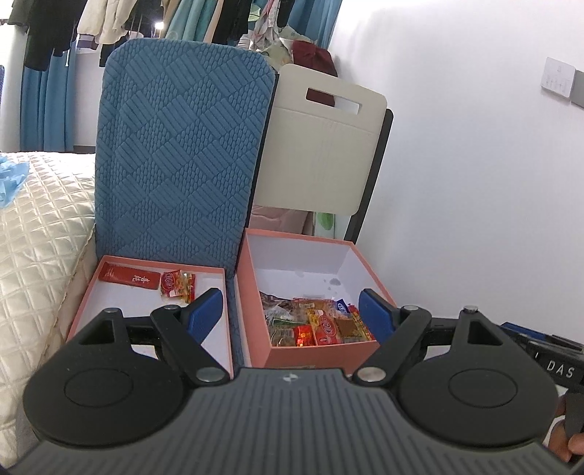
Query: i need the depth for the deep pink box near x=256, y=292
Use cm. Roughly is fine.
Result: about 48 centimetres
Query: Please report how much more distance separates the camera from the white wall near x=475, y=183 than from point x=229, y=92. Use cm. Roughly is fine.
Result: about 9 centimetres
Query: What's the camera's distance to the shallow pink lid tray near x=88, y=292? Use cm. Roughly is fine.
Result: about 48 centimetres
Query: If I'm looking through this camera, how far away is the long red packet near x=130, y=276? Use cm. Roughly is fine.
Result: about 56 centimetres
